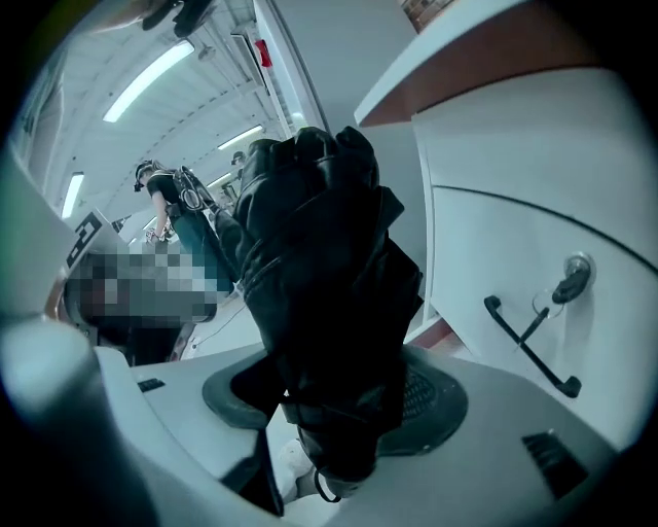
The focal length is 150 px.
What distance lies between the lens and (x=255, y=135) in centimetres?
340.7

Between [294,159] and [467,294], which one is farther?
[467,294]

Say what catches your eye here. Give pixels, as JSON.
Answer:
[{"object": "umbrella", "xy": [319, 297]}, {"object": "black handle", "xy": [524, 346]}]

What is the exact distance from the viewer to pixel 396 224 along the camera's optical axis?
0.534 m

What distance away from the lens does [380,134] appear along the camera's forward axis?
1.236ft

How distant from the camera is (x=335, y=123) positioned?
0.346m

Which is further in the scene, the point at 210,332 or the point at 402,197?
the point at 210,332

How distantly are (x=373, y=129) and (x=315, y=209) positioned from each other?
0.500 metres

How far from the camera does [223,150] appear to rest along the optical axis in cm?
337.8

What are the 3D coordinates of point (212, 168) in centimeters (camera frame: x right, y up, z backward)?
(-348.1, 289.0, -350.8)

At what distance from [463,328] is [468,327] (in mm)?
15

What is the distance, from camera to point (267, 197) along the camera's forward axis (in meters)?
0.074

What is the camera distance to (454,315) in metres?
0.181

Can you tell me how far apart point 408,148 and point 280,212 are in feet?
1.855

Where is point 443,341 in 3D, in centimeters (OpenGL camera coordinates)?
(26.5, -17.6, -29.3)

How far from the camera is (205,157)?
10.860ft

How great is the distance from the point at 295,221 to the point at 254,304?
4.6 centimetres
